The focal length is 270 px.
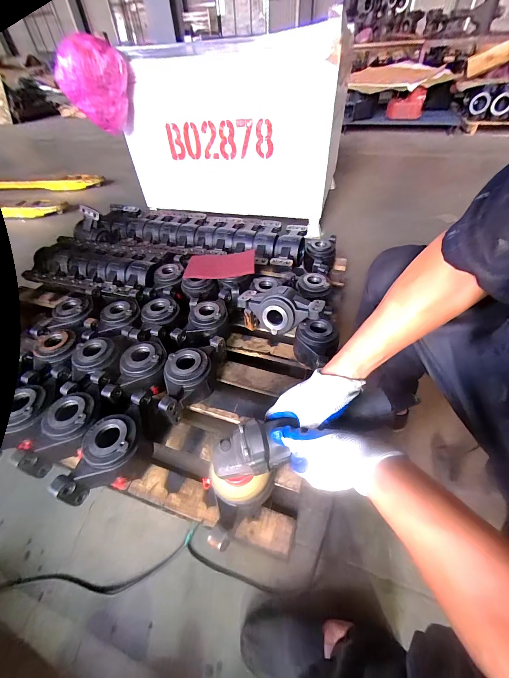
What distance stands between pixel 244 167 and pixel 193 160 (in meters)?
0.247

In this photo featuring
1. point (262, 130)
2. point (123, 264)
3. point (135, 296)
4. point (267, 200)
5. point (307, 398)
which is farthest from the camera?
point (267, 200)

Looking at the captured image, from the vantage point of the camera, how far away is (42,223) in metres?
1.688

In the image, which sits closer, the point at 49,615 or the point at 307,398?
the point at 307,398

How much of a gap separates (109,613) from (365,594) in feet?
1.538

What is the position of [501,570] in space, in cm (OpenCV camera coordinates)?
(15.6, 14.7, 17.2)

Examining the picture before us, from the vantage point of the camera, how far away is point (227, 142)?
48.38 inches

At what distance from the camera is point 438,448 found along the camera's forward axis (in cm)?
64.1

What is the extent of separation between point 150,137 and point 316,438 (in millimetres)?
1511

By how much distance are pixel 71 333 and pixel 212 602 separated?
0.679m

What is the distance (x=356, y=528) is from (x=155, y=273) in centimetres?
90.1

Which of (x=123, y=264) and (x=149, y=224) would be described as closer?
(x=123, y=264)

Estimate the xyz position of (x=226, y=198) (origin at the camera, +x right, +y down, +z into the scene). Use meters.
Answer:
(-0.162, -0.823, 1.600)

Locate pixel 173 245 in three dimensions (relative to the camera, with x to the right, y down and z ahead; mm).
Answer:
(-337, -386, 1129)

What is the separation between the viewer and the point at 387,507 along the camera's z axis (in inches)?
9.55

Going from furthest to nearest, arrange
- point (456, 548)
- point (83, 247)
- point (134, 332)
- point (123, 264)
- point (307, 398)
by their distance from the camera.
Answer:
point (83, 247) > point (123, 264) > point (134, 332) > point (307, 398) > point (456, 548)

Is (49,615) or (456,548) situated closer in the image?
(456,548)

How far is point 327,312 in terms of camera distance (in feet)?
2.548

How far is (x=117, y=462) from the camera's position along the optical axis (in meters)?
0.504

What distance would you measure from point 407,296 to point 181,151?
4.535ft

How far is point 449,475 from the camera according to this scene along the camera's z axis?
1.896 feet

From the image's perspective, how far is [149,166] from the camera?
1.355 metres

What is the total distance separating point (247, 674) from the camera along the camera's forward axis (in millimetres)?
447
